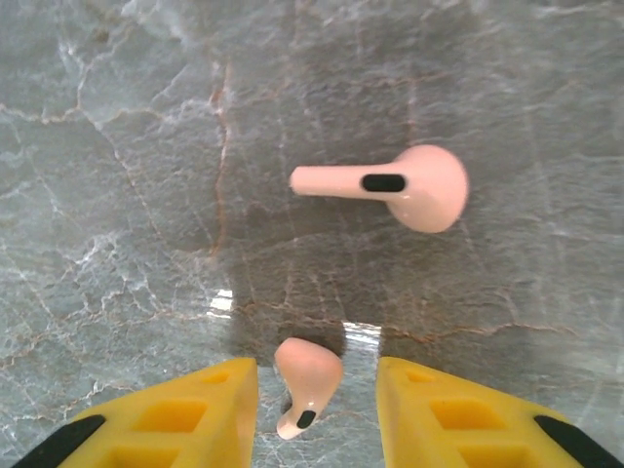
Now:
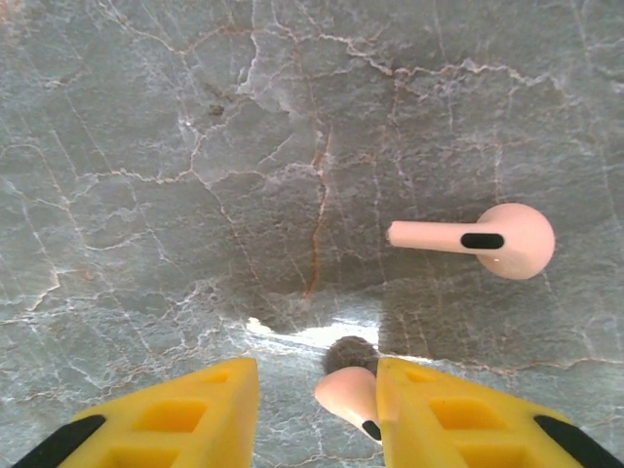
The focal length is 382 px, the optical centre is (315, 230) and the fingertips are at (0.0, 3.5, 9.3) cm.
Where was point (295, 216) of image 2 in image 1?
[195, 162]
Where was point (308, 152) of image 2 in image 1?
[205, 87]
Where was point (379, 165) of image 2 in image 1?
[283, 102]
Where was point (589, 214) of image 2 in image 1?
[511, 161]
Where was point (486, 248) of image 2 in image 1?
[388, 191]
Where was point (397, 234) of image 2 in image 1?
[300, 179]
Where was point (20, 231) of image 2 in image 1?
out of view
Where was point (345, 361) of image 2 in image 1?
[258, 326]
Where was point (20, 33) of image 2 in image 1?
out of view
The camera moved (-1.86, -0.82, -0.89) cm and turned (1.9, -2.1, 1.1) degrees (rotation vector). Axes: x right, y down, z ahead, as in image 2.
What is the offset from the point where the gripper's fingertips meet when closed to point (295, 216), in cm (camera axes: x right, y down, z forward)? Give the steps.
In image 1: (195, 162)
Lens distortion: small
With the camera's turn undone = (195, 162) rotated by (-1.9, 2.1, -1.1) degrees = (210, 178)
Parallax in x = 210 - 295 = -85 px
Pixels from centre = 210 - 315 = -105 px
Depth = (focal length · move right - pixels from centre · move ahead) / parallax = (382 · (-1.86) - (-105) · (-0.89)) / (-85) = (-710.52 - 93.45) / (-85) = -803.97 / (-85) = 9.5 cm
Right of the camera = (x - centre x) · depth / focal length = (295 - 315) · 9.5 / 382 = -0.5 cm
Down from the camera = (y - centre y) · depth / focal length = (216 - 230) · 9.5 / 382 = -0.3 cm
From the fingertips = (right, down, depth) - fingertips = (-0.5, -0.3, 9.5) - (0.0, 3.5, 9.3) = (-0.5, -3.8, 0.2) cm
Between the fingers? no
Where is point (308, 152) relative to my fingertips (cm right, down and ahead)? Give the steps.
In image 1: (205, 87)
Lens distortion: small
With the camera's turn undone = (205, 87) rotated by (-1.9, 2.1, -1.1) degrees = (219, 105)
Parallax in x = 219 - 308 = -89 px
Pixels from centre = 219 - 315 = -96 px
Depth = (focal length · move right - pixels from centre · move ahead) / parallax = (382 · (-1.86) - (-96) · (-0.89)) / (-89) = (-710.52 - 85.44) / (-89) = -795.96 / (-89) = 8.9 cm
Right of the camera = (x - centre x) · depth / focal length = (308 - 315) · 8.9 / 382 = -0.2 cm
Down from the camera = (y - centre y) · depth / focal length = (152 - 230) · 8.9 / 382 = -1.8 cm
From the fingertips = (right, down, depth) - fingertips = (-0.2, -1.8, 8.9) - (0.0, 3.5, 9.3) = (-0.2, -5.3, -0.4) cm
Between the fingers? no
